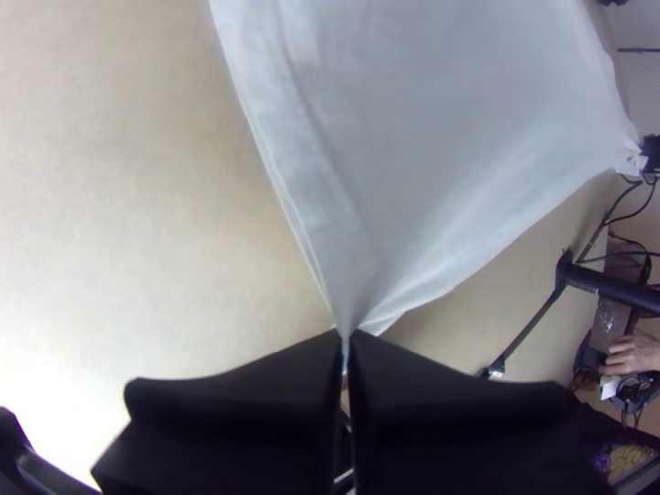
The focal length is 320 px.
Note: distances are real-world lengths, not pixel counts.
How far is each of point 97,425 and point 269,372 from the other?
0.15 meters

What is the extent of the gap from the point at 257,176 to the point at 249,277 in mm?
48

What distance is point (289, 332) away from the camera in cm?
16.6

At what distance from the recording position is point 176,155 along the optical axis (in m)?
0.12

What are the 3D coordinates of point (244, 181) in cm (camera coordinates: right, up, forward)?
(-3.9, 3.0, 14.0)

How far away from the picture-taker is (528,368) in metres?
0.33

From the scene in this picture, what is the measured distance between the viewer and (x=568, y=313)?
1.234 ft

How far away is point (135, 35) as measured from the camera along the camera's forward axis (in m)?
0.10

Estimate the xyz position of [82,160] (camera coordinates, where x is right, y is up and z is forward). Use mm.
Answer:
(-108, 38, 103)

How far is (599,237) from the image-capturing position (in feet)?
1.31

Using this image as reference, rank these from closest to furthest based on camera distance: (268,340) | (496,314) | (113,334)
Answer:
1. (113,334)
2. (268,340)
3. (496,314)

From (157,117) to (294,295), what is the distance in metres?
0.11

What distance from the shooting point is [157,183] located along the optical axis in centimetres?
12.2

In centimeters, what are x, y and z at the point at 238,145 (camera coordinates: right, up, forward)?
(-4.2, 4.7, 13.5)

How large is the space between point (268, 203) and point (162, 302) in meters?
0.07

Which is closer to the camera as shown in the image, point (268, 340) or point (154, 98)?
point (154, 98)

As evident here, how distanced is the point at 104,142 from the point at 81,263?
5.5 cm

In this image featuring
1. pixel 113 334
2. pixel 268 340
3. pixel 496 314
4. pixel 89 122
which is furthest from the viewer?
pixel 496 314

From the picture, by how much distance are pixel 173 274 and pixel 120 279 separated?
0.03m

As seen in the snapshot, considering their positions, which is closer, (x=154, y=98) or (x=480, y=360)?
(x=154, y=98)

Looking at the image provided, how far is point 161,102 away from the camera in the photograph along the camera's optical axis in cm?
11.4

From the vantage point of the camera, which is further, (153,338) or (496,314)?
(496,314)

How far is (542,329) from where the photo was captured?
1.069 ft
